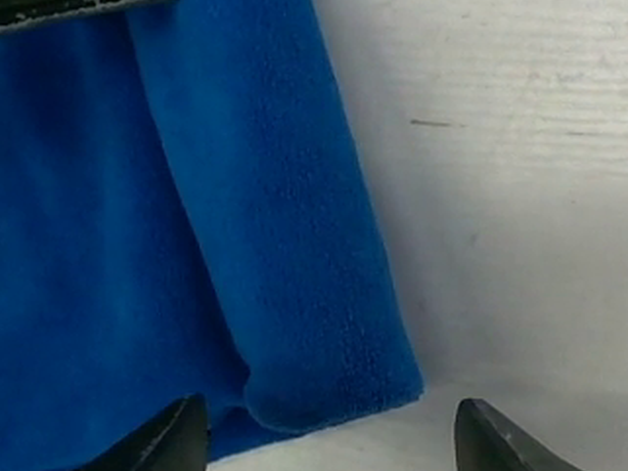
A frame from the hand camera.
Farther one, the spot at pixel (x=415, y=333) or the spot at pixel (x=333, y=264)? The spot at pixel (x=415, y=333) is farther.
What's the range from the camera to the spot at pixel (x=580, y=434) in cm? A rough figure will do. About 18 centimeters from the camera.
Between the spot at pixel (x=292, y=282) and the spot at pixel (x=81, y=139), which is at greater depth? The spot at pixel (x=81, y=139) is further away.
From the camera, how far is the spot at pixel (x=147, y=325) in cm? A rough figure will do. Estimated at 19 centimeters.
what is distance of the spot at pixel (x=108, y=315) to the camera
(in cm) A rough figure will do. Depth: 20 centimeters.
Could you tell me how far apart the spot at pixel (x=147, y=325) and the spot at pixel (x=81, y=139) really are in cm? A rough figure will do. 5 centimeters or so.
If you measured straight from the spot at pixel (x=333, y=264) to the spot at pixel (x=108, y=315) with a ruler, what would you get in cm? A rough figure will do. The distance is about 7 centimeters.
